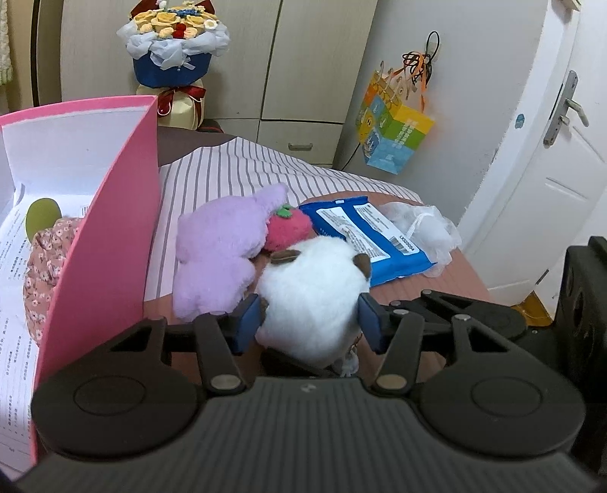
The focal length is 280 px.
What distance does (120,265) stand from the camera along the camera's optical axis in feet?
0.423

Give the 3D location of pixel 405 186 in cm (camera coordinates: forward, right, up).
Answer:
(79.7, 29.3, 14.1)

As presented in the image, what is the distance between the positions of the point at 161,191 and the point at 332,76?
0.873 metres

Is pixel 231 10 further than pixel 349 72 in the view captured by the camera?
No

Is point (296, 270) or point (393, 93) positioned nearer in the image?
point (296, 270)

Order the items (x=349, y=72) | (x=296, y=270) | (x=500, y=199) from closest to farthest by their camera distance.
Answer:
(x=296, y=270), (x=500, y=199), (x=349, y=72)

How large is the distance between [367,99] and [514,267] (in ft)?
2.759

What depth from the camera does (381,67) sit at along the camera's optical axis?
0.756m

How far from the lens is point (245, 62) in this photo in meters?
0.780

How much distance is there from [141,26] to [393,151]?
704 mm

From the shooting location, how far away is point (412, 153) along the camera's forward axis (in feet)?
2.470

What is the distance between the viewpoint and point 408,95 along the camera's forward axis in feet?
2.174

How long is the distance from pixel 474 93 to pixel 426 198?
0.313 m

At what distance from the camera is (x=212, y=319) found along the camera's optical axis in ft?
0.322

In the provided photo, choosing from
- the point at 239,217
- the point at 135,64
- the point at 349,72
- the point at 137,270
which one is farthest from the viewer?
the point at 349,72

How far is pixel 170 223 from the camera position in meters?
0.247

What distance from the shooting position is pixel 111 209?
0.381 feet

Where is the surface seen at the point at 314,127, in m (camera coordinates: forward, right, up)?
(1.054, 0.032, 0.415)

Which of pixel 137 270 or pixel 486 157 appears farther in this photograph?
pixel 486 157

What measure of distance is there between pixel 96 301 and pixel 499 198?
770 mm

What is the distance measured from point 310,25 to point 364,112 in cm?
36.2

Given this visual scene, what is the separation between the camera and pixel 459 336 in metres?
0.077

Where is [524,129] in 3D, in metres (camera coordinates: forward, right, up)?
(0.462, 0.490, 0.235)
